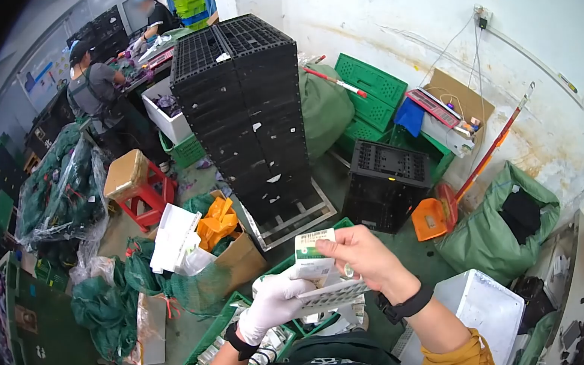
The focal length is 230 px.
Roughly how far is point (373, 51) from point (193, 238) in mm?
1600

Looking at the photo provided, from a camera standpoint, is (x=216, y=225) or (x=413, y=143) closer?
(x=216, y=225)

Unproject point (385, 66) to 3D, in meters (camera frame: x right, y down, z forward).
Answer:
(0.610, -0.821, 1.354)

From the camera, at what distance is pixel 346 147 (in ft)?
5.899

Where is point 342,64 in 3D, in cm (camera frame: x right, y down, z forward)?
(36.4, -92.8, 159.9)

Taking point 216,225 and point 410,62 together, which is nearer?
point 216,225

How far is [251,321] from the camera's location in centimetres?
29.3

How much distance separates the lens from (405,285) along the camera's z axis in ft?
0.817

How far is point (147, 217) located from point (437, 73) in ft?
7.227

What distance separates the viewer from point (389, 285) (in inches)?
10.18

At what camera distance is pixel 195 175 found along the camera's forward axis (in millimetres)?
1965

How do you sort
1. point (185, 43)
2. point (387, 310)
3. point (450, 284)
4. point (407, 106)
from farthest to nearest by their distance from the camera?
1. point (407, 106)
2. point (185, 43)
3. point (450, 284)
4. point (387, 310)

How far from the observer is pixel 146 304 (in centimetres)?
106.9

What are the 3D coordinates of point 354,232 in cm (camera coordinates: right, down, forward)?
(8.4, 6.7, 29.8)

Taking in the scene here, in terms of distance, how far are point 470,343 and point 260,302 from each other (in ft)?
1.056

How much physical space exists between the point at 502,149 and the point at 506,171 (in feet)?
0.447

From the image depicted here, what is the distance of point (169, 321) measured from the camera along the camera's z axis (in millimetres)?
1229

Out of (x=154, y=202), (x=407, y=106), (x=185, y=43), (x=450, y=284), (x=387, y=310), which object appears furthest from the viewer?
(x=154, y=202)

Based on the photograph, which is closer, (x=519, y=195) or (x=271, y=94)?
(x=271, y=94)

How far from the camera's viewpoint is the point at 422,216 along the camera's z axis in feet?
4.846

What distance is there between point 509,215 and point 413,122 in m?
0.833

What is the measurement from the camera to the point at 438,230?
139.8 cm

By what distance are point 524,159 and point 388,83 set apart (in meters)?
1.024
